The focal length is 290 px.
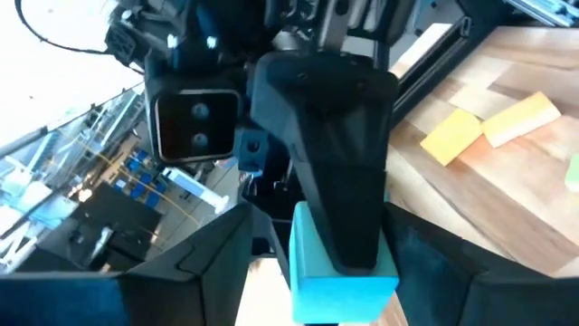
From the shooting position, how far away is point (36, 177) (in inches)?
168.52

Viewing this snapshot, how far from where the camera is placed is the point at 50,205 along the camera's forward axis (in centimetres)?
430.9

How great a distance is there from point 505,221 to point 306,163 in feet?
0.818

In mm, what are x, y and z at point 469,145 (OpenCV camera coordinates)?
(208, -23, 339)

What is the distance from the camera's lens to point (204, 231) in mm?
79

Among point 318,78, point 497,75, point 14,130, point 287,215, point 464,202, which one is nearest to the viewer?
point 318,78

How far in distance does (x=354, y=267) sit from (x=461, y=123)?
322 millimetres

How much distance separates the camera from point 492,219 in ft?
0.877

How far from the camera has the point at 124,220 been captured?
4.459 metres

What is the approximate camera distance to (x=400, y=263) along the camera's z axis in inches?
3.46

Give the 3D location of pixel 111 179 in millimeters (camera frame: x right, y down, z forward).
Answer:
(-2942, 233, 4773)

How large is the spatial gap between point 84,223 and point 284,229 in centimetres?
484.1

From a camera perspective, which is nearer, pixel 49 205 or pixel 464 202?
pixel 464 202

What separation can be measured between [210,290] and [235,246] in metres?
0.019

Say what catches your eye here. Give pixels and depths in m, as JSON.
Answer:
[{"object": "bright teal block", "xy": [342, 277], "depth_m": 0.082}]

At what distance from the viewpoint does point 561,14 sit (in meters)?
0.337

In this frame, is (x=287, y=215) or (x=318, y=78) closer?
(x=318, y=78)

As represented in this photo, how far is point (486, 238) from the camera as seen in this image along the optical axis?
0.262 m
